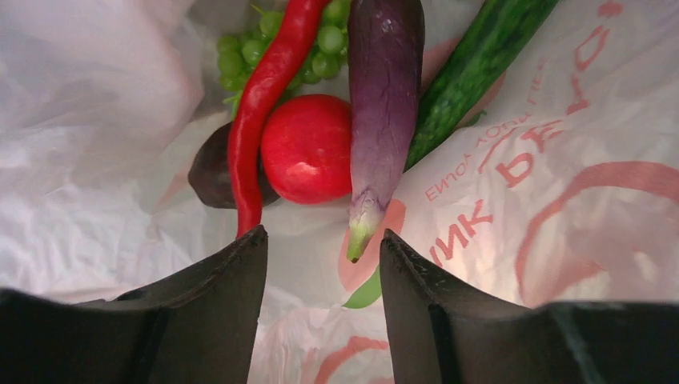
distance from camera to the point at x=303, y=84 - 0.262 metres.
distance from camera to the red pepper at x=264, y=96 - 0.229 metres.
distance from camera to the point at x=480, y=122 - 0.213 metres.
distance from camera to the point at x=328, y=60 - 0.249 metres.
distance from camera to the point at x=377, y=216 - 0.217 metres.
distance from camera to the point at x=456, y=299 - 0.075 metres.
